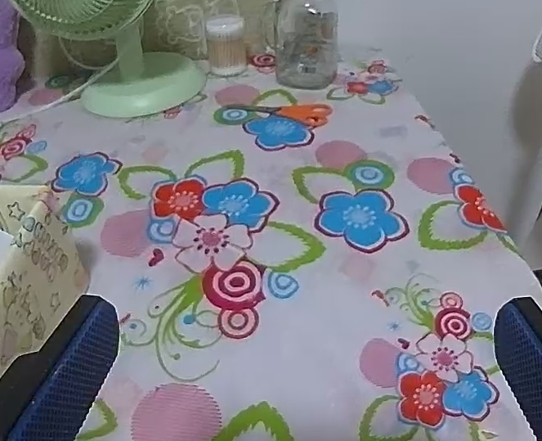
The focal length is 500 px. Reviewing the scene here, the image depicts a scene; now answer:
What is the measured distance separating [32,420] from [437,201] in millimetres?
425

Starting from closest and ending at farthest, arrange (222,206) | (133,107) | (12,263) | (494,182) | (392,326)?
(12,263)
(392,326)
(222,206)
(133,107)
(494,182)

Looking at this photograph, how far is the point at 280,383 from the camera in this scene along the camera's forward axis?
12.48 inches

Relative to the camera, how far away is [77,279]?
0.363m

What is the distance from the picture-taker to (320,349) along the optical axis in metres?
0.336

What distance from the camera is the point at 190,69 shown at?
25.85 inches

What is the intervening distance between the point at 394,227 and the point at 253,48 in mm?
433

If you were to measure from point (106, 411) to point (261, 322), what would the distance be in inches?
4.98

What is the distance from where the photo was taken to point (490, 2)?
71.7cm

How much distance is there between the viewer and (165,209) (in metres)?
0.456

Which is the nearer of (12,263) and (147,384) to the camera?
(12,263)

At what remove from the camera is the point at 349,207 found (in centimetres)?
45.1

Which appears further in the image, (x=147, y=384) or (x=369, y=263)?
(x=369, y=263)

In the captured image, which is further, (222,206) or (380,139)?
(380,139)

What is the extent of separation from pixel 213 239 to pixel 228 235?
0.047ft

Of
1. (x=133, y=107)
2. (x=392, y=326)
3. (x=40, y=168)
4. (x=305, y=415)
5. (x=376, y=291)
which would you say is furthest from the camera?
(x=133, y=107)

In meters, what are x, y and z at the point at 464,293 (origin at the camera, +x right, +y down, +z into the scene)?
(0.147, 0.058, 0.364)

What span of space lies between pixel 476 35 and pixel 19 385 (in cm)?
84.7

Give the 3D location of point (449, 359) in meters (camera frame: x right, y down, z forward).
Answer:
(0.120, 0.097, 0.321)

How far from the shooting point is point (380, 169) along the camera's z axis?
0.495m

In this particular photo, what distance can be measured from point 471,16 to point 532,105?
23.7 cm

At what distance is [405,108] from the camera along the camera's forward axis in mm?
593

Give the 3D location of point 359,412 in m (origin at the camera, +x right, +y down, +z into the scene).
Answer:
(0.053, 0.121, 0.296)
